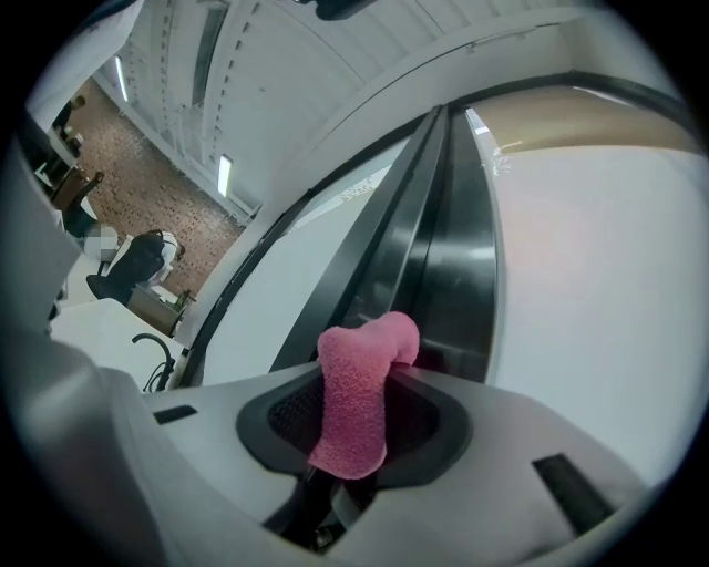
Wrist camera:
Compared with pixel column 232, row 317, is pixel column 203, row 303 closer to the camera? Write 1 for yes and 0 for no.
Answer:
0
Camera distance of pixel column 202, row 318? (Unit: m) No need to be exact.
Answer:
Pixel column 202, row 318 sits about 1.8 metres away.
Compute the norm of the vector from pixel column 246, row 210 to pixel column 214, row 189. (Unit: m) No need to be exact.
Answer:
Approximately 0.9 metres.
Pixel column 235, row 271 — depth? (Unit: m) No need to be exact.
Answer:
I'd estimate 2.1 metres.
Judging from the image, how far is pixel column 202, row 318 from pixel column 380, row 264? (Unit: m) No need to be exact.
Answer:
roughly 2.7 metres
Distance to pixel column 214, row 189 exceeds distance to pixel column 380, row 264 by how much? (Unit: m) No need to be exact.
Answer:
By about 2.4 metres.
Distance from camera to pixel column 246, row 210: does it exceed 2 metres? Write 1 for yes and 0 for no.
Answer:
1
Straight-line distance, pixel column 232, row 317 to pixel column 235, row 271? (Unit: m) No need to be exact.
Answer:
1.5 metres or so.
